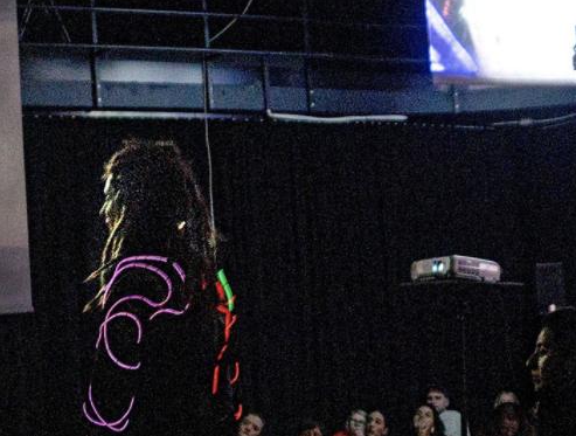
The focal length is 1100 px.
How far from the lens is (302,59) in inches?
337

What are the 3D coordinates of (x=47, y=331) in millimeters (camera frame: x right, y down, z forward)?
(-1683, 791, 7603)

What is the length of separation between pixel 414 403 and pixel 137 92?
3250 mm

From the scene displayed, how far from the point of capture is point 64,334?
7.64 m

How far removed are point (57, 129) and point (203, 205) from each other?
17.6ft

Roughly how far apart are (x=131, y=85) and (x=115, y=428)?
235 inches

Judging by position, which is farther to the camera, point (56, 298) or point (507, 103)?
point (507, 103)

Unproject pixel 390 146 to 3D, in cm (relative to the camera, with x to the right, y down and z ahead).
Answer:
(81, -56, 891)

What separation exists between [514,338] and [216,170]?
2.91 meters

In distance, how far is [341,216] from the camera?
865 cm

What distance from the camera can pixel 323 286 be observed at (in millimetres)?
8521

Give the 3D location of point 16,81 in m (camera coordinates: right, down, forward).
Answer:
(-1.29, -0.65, 5.21)

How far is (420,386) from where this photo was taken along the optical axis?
8.79 m

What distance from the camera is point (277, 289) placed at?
27.4ft

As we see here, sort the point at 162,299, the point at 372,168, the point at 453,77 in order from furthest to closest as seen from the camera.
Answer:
1. the point at 372,168
2. the point at 453,77
3. the point at 162,299

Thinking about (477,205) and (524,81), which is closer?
(524,81)

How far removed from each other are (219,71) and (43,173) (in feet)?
5.38

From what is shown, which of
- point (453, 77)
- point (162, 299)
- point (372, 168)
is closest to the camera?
point (162, 299)

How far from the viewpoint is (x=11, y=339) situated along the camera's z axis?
7.54 m

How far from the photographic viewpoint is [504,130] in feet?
30.6

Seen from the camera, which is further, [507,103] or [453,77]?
[507,103]

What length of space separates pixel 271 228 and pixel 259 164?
0.49m

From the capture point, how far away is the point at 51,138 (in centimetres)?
772
